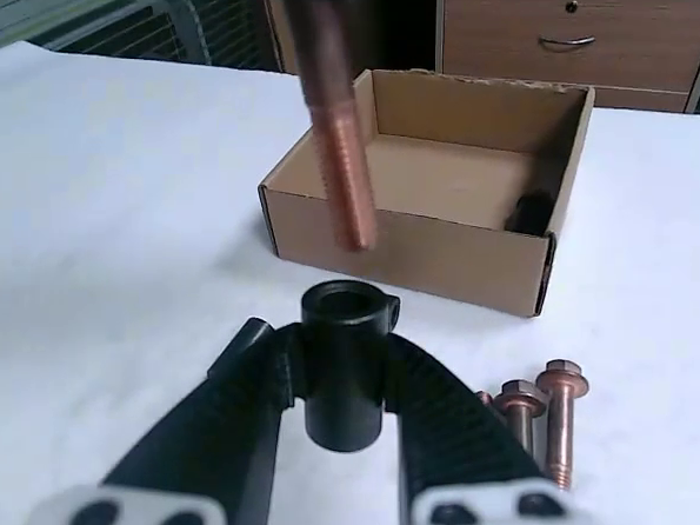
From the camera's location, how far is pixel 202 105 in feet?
1.631

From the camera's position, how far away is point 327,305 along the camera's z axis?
0.128 m

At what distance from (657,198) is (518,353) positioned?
0.519 feet

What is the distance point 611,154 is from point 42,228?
15.47 inches

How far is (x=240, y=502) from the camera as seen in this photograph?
0.262 feet

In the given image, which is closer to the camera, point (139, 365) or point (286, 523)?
point (286, 523)

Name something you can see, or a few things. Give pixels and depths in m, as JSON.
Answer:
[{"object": "black sleeve", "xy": [342, 379], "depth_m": 0.123}]

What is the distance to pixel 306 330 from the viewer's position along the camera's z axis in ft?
0.399

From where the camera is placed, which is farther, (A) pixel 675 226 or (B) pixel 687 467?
(A) pixel 675 226

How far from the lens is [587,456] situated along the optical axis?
0.210 meters

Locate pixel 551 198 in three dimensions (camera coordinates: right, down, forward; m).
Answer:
(0.116, -0.037, 0.304)

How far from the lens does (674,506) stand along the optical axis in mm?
192

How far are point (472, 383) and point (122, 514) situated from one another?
0.190 m

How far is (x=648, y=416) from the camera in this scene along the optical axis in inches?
8.66

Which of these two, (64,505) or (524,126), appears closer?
(64,505)

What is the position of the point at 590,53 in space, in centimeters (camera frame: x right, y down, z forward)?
(51.3, -44.7, 113.2)

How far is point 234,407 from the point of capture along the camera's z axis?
102 mm

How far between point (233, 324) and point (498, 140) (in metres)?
0.226
